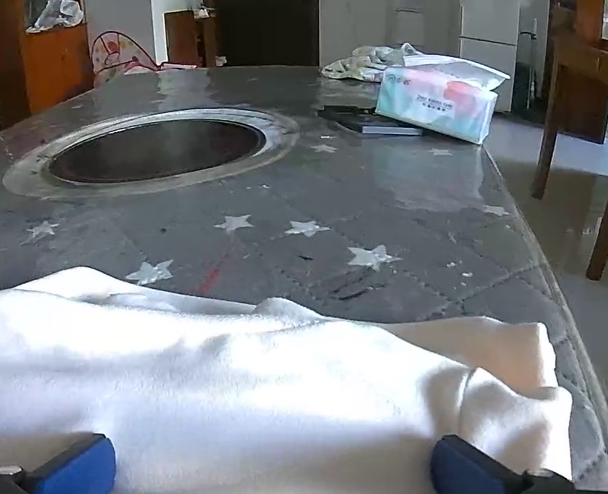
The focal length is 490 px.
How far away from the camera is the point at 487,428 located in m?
0.128

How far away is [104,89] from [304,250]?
76.7cm

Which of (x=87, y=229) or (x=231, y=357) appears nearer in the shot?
(x=231, y=357)

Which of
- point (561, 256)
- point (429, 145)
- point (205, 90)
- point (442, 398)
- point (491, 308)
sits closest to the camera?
point (442, 398)

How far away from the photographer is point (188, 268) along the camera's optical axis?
10.48 inches

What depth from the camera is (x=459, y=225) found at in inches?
12.64

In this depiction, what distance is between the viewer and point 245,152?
464 mm

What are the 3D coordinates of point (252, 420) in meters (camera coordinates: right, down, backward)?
(-0.015, 0.050, -0.135)

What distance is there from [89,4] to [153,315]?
3.970 m

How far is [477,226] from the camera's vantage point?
0.321 metres

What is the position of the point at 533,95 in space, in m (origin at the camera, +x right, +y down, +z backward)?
(1.937, -1.344, -3.740)

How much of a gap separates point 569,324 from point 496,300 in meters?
0.042

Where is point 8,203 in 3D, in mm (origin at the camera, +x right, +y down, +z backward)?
(-253, -46, -371)

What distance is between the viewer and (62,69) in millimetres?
3147

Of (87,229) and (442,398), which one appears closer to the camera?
(442,398)

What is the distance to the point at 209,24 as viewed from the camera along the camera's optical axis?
3834mm

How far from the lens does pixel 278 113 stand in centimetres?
60.5

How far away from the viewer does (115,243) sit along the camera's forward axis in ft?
0.972

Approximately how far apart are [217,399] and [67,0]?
3.943 m

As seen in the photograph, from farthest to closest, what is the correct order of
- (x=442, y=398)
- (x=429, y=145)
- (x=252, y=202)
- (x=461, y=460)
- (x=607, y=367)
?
(x=607, y=367), (x=429, y=145), (x=252, y=202), (x=442, y=398), (x=461, y=460)

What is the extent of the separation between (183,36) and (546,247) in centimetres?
316.8

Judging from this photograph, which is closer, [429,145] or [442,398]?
[442,398]

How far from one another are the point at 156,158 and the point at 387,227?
0.254 m
